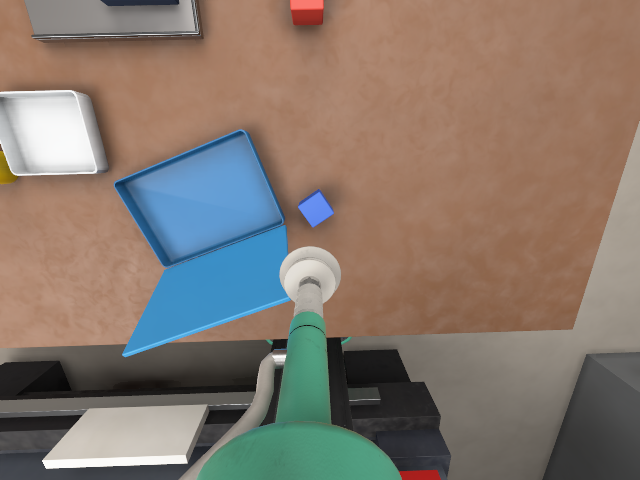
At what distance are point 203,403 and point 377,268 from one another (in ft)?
3.365

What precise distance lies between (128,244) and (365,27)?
59.4 centimetres

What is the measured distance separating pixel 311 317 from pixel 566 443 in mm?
2695

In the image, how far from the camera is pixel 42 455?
104.8cm

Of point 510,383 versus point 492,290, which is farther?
point 510,383

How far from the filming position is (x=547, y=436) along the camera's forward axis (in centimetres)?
181.9

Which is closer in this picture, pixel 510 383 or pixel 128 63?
pixel 128 63

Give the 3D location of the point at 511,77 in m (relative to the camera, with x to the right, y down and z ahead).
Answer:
(0.331, -0.281, 0.447)

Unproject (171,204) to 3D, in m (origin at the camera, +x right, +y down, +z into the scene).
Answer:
(-0.287, -0.069, 0.500)

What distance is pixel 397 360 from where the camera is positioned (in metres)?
1.458

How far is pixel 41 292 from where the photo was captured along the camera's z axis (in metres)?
0.555

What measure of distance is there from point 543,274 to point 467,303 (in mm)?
170

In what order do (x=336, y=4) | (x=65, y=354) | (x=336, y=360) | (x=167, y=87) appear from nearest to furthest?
(x=336, y=4) → (x=167, y=87) → (x=336, y=360) → (x=65, y=354)

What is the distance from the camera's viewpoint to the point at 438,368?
5.312 feet

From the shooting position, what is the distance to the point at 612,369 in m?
1.483

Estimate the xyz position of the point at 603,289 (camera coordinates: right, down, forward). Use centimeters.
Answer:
(161.0, 28.1, 146.8)

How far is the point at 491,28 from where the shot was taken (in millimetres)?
425

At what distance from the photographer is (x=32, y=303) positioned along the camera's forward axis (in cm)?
56.3

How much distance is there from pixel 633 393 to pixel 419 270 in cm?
181.7

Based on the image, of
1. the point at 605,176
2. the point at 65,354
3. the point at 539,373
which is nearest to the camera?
the point at 605,176

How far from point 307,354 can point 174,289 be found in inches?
16.89

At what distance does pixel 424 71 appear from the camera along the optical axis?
0.442m
